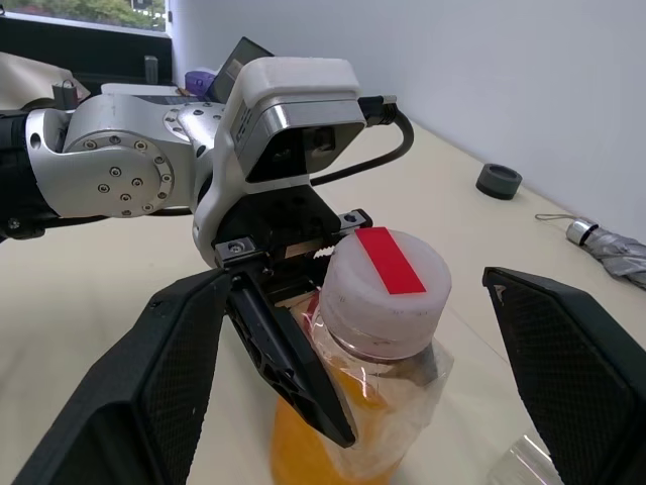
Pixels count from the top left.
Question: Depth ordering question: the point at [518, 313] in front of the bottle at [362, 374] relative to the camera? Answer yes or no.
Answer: yes

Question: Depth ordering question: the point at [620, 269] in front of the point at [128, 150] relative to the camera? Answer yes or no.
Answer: no

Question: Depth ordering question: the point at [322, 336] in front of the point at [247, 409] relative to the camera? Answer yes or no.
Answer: yes

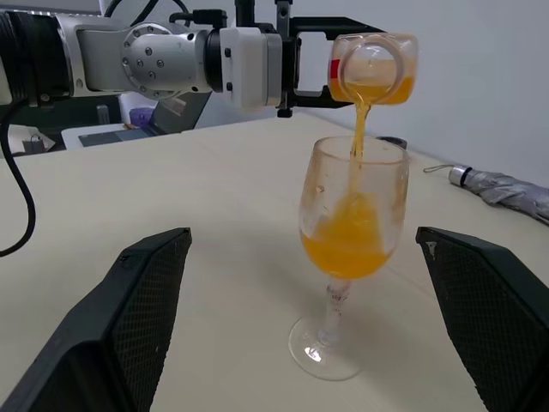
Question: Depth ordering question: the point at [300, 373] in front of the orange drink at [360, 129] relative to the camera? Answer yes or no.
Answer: no

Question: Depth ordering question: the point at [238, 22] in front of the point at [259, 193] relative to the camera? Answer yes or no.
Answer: yes

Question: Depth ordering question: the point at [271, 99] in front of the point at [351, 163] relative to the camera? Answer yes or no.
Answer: no

